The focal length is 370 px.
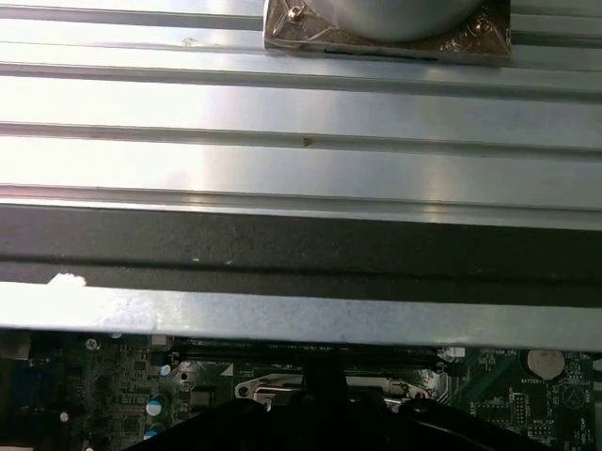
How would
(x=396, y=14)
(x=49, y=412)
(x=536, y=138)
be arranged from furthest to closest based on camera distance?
1. (x=536, y=138)
2. (x=396, y=14)
3. (x=49, y=412)

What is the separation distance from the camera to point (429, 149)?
23.9 centimetres

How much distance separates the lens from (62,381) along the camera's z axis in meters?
0.20

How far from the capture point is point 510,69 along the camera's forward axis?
0.803 feet

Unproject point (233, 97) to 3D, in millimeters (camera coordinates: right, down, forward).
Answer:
(-42, -85, 239)

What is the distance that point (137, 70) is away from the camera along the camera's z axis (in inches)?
9.43

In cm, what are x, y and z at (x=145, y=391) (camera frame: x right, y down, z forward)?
(-8.1, 8.5, 19.5)

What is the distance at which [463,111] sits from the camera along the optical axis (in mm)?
241

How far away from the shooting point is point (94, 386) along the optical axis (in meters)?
0.20

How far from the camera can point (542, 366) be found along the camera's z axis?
0.644 feet

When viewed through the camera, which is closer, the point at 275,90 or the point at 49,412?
the point at 49,412

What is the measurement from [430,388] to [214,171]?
177 millimetres

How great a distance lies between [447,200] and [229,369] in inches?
6.43

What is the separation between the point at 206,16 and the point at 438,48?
153mm

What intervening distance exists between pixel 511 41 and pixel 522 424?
0.784 ft

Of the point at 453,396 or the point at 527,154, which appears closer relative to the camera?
the point at 453,396

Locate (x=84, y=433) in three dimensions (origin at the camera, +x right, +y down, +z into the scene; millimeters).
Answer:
(-112, 106, 192)

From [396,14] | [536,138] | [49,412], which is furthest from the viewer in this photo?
[536,138]

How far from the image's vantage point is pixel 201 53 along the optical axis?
0.795 feet

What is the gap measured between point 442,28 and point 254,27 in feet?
0.39

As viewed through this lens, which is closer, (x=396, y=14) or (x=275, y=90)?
(x=396, y=14)

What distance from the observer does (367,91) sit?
24.3 cm

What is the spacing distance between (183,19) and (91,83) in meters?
0.07
